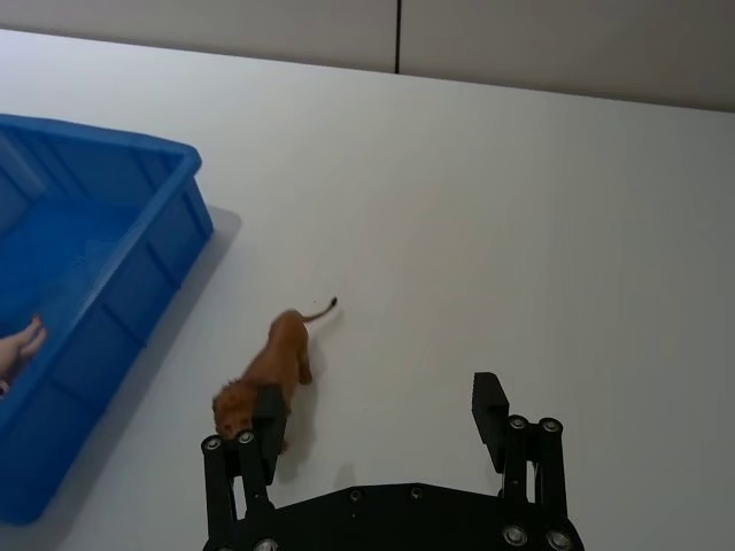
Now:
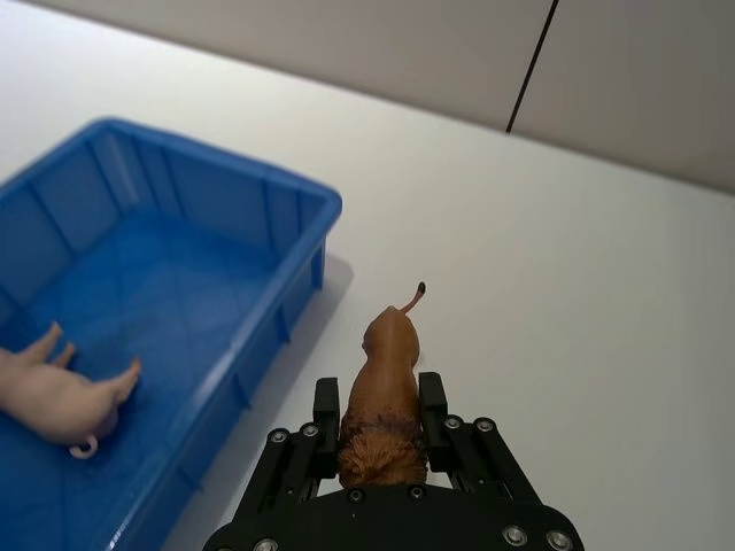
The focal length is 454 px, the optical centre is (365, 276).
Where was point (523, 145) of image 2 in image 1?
[408, 83]
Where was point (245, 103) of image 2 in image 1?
[144, 86]
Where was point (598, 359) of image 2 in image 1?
[462, 264]
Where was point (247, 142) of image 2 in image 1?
[146, 121]
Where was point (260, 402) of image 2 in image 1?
[155, 340]
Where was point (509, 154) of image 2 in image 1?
[394, 93]
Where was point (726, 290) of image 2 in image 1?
[589, 187]
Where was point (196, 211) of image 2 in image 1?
[92, 189]
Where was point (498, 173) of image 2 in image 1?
[383, 113]
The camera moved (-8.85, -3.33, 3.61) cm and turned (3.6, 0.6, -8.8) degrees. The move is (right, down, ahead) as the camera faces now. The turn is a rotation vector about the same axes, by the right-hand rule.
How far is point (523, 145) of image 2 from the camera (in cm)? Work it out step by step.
Match in image 1: (408, 83)
Lens distortion: small
Without the rotation = (408, 83) rotated by (-3.6, -0.6, 8.8) degrees = (428, 124)
Shift in x = 428 - 523 = -95 px
Pixels from centre = 428 - 365 = 63 px
Depth = (focal length * move right - pixels from centre * move ahead) / shift = (454 * (-8.85) - 63 * 3.61) / (-95) = (-4017.9 - 227.43) / (-95) = -4245.33 / (-95) = 44.7 cm
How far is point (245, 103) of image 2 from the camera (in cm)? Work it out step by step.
Match in image 1: (144, 86)
Lens distortion: small
Without the rotation = (144, 86) rotated by (-3.6, -0.6, 8.8) degrees = (173, 87)
Shift in x = 173 - 245 = -72 px
Pixels from centre = 173 - 365 = -192 px
Depth = (focal length * move right - pixels from centre * move ahead) / shift = (454 * (-8.85) - (-192) * 3.61) / (-72) = (-4017.9 - (-693.12)) / (-72) = -3324.78 / (-72) = 46.2 cm
